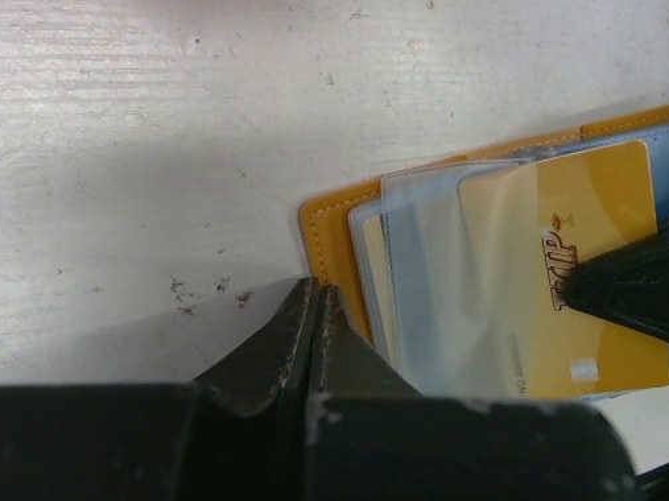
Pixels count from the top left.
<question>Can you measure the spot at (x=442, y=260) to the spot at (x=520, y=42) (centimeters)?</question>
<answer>7.6 cm.</answer>
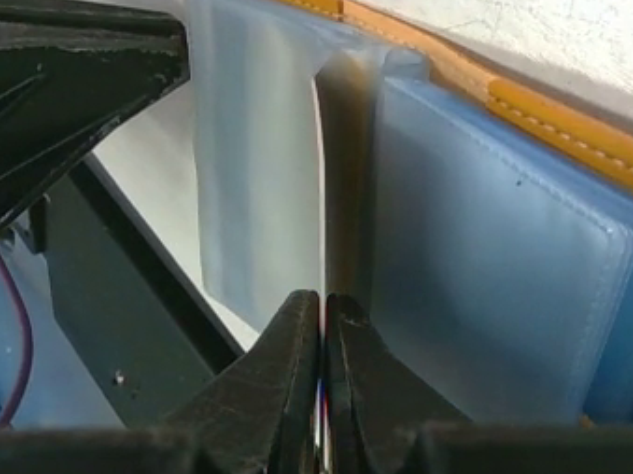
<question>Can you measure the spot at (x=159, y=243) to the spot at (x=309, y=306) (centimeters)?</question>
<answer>18.2 cm.</answer>
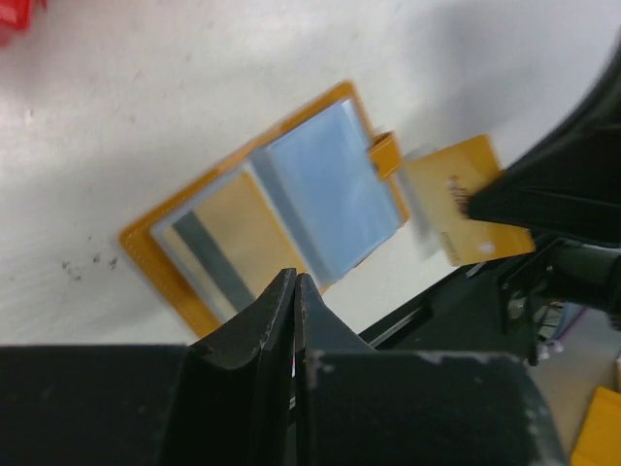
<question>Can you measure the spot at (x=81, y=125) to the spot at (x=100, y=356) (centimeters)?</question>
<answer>15.9 cm.</answer>
